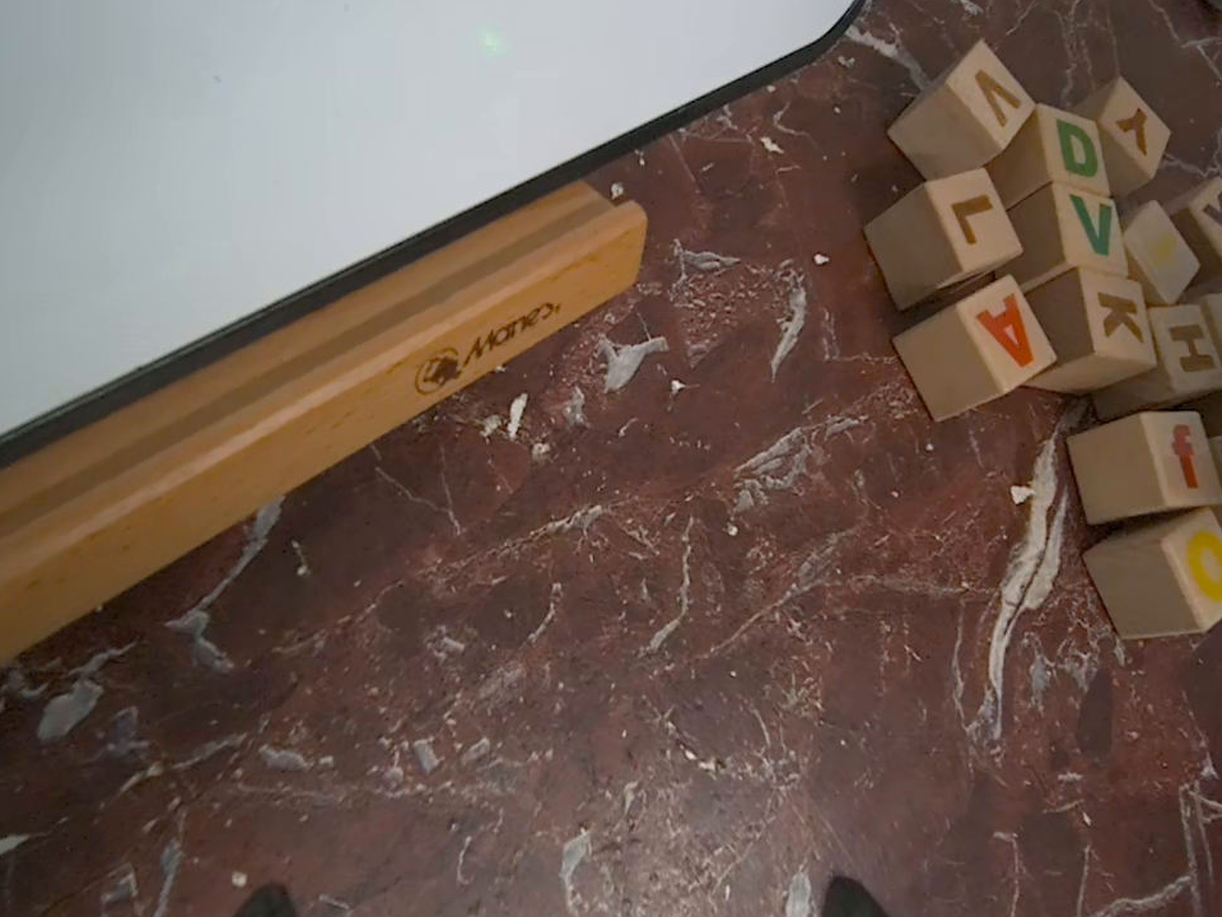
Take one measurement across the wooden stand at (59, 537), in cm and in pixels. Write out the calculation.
Real size ~ 2.5 cm
Edges: (20, 462), (95, 606)
Apparent size = sqrt((95 - 20)**2 + (606 - 462)**2) = 162 px
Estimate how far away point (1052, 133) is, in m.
0.303
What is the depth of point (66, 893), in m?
0.167
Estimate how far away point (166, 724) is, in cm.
18.1
